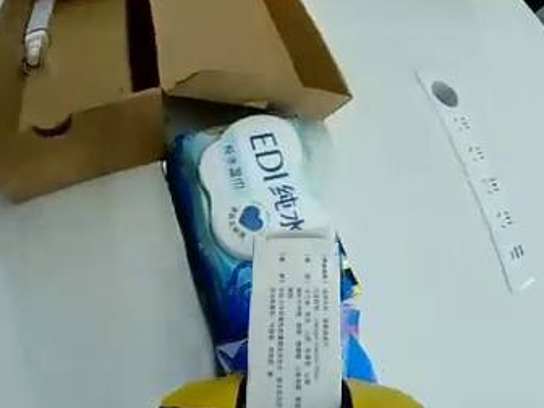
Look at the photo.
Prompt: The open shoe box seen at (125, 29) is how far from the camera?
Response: Approx. 32.1cm

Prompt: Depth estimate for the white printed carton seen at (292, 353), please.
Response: Approx. 8.7cm

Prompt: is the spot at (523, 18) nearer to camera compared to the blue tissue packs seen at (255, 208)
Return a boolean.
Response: False

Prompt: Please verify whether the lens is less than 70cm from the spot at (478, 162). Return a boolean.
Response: True

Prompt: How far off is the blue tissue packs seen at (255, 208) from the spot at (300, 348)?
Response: Approx. 12.3cm

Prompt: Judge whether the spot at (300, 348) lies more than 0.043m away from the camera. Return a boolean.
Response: True

